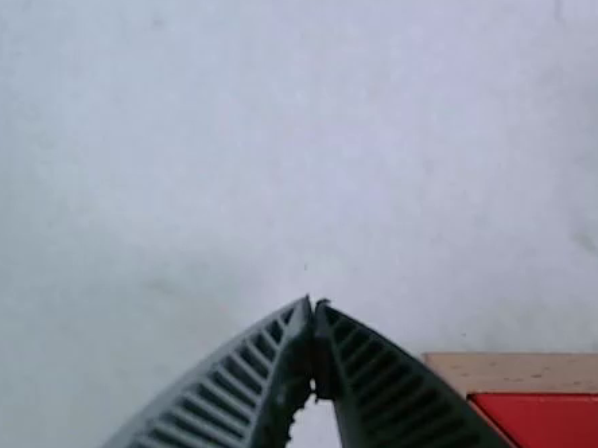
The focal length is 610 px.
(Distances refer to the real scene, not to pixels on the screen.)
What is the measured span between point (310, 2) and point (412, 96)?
0.043m

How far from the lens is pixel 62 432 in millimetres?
154

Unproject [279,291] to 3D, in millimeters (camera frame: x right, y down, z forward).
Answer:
(-5, 18, 160)

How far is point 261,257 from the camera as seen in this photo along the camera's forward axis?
0.163m

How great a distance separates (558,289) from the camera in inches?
6.18

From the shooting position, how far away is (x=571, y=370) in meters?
0.147

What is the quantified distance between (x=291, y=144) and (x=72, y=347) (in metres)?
0.077

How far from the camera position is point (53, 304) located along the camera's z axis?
162mm

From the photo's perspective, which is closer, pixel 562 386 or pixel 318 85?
pixel 562 386

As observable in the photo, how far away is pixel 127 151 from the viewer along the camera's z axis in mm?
172

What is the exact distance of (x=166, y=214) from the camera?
6.58 inches

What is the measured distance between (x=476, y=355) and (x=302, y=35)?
0.103m

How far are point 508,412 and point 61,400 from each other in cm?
11.0

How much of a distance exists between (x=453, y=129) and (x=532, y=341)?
0.062m

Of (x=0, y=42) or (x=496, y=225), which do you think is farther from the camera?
(x=0, y=42)

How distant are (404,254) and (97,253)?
0.266 ft

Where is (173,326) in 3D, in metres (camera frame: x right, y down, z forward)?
(-0.032, 0.026, 0.159)

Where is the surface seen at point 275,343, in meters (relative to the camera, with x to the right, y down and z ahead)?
(-0.004, 0.022, 0.113)

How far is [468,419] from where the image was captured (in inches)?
3.58

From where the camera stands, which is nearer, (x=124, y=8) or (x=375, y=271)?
(x=375, y=271)

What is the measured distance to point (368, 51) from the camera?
17.7 cm
